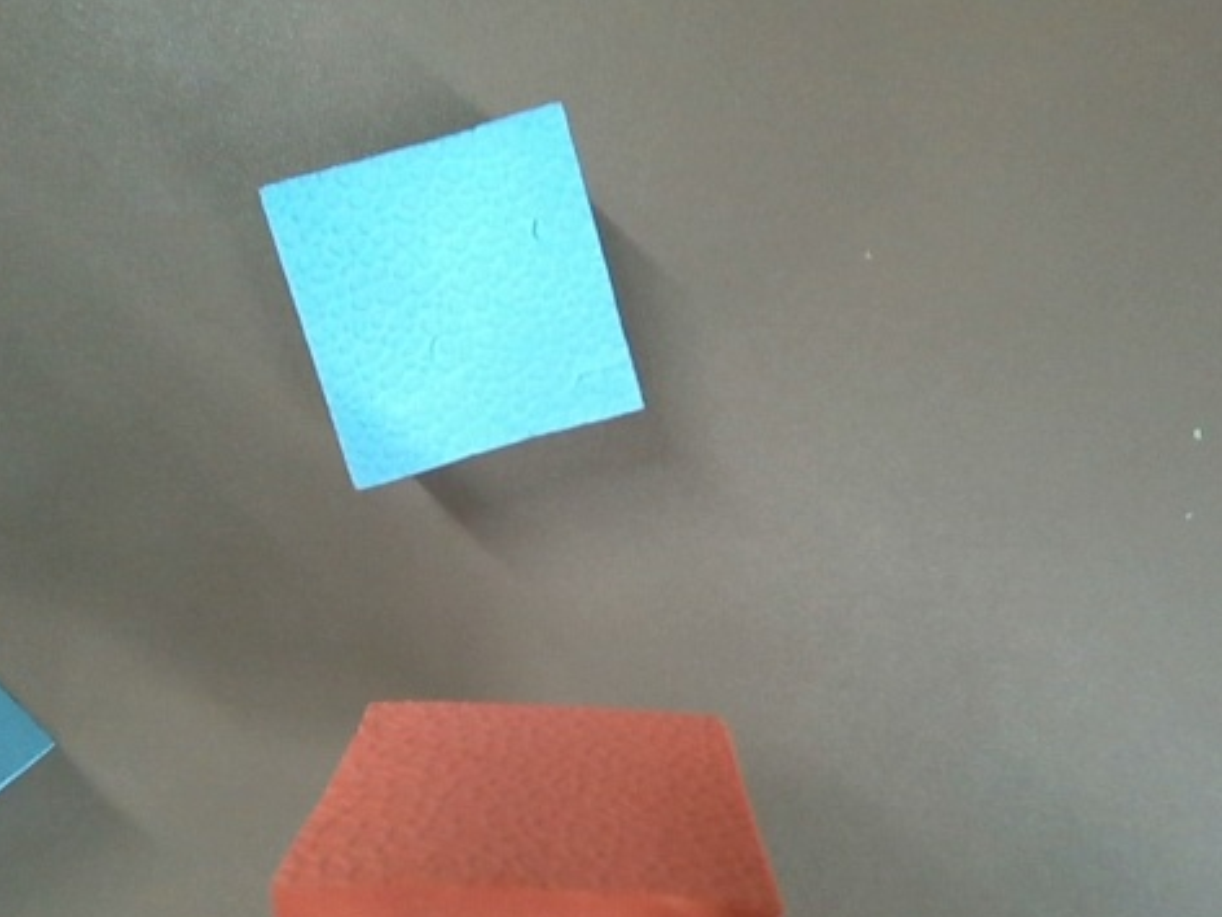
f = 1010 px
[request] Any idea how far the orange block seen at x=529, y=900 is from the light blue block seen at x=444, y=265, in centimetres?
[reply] 12.4 centimetres
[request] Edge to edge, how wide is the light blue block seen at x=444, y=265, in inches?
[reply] 2.3 inches
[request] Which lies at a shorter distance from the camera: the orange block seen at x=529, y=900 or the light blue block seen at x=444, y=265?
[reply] The orange block
